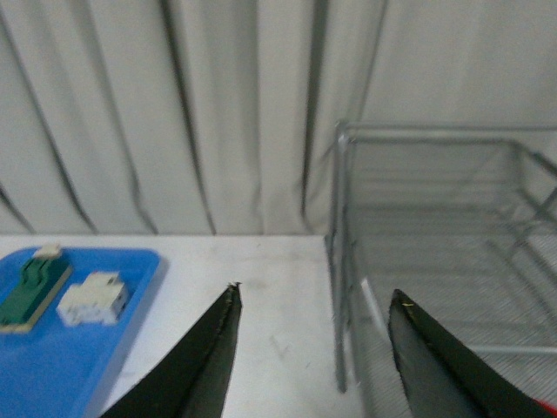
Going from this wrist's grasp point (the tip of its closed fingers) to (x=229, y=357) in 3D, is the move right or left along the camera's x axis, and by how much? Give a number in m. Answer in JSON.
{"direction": "left", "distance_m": 0.021}

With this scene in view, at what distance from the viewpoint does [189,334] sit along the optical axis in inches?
3.05

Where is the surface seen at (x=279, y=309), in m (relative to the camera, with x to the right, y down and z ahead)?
(0.002, 0.133, 0.483)

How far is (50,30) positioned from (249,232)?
0.40 m

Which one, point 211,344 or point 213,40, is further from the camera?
point 213,40

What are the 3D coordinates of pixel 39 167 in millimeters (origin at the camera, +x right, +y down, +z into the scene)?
(-387, -75, 558)

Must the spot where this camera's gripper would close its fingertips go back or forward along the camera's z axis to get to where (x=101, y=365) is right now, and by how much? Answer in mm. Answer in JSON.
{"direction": "forward", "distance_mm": 282}

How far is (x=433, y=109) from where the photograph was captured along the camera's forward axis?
0.48 meters

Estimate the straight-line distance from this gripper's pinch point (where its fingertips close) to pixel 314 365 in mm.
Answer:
346

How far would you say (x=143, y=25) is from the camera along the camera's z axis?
1.370ft

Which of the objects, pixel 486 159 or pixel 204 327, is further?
pixel 486 159

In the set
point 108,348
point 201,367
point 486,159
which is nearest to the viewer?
point 201,367

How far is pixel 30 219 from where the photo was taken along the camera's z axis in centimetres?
61.4

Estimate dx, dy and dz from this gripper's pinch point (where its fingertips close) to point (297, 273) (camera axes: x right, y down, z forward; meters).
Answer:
(0.021, 0.072, 0.444)

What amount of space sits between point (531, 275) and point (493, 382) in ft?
1.52

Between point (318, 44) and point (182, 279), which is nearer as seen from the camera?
point (318, 44)

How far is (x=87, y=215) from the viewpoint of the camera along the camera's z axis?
0.61m

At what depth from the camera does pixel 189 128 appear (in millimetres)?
510

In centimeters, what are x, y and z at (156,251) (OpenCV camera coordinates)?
(-20.9, 6.4, 59.6)

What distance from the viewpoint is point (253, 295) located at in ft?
1.67

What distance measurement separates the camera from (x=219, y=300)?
8.9 cm

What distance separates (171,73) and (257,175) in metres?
0.19

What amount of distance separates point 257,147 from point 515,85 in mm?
360

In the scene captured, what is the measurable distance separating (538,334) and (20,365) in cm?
58.2

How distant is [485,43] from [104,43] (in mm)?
474

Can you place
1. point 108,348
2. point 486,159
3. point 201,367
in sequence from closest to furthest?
point 201,367
point 108,348
point 486,159

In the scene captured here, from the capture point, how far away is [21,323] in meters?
0.44
